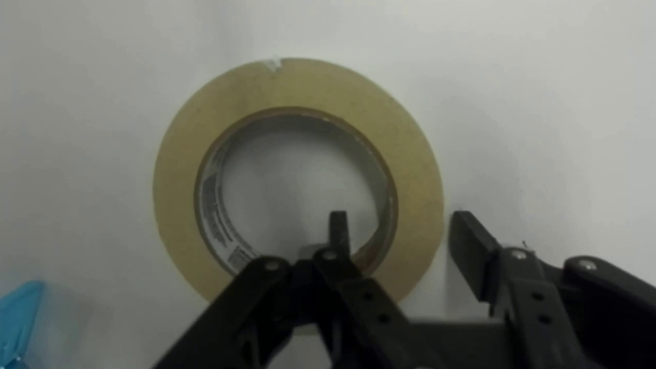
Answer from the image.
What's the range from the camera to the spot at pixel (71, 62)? 15.8 centimetres
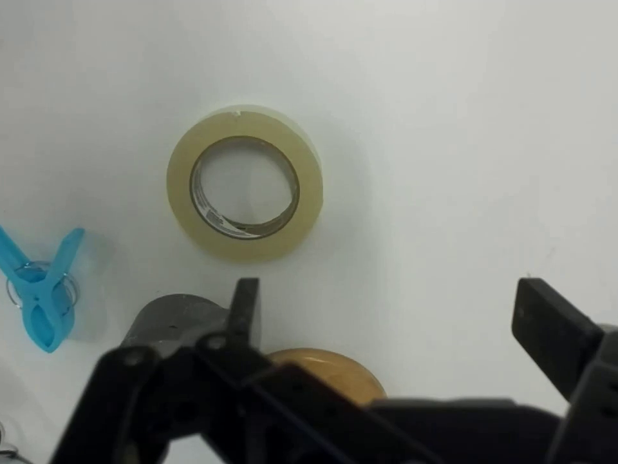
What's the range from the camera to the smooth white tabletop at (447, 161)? 35.1 centimetres
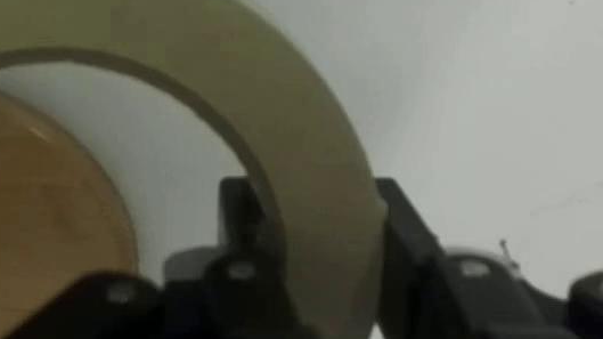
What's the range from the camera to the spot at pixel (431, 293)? 13.3 centimetres
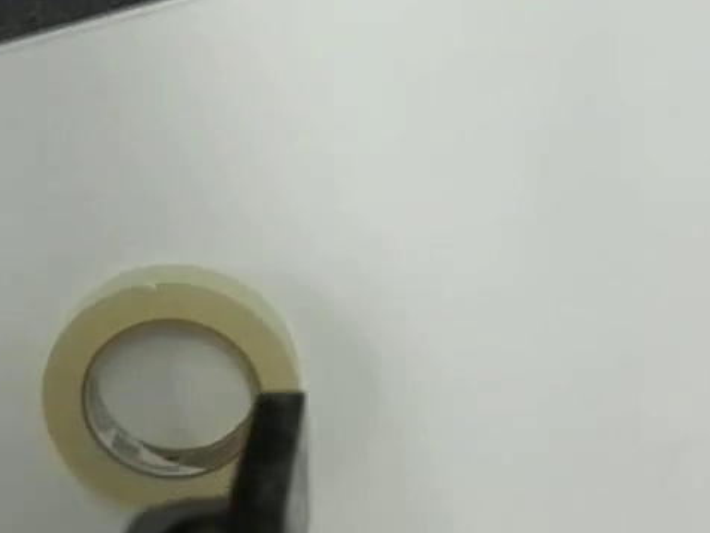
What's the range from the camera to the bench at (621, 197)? 49.2 centimetres
